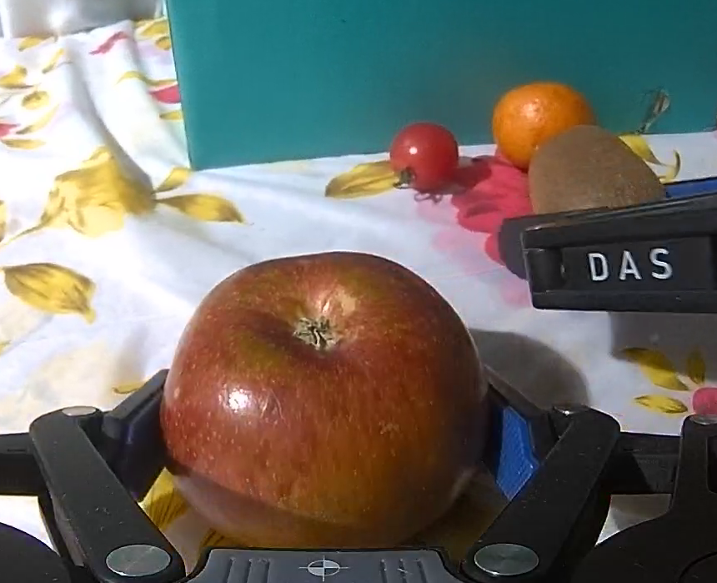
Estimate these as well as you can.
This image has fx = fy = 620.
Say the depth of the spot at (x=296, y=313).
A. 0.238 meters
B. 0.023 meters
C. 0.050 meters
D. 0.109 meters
D

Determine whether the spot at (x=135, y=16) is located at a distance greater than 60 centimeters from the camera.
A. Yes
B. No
B

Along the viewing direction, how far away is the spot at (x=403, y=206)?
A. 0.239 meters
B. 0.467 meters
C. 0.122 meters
A

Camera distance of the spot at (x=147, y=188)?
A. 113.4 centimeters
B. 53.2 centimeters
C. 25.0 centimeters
C

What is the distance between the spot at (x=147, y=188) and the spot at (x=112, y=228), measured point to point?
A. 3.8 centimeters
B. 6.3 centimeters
A

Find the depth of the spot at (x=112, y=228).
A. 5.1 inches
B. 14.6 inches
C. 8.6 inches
C

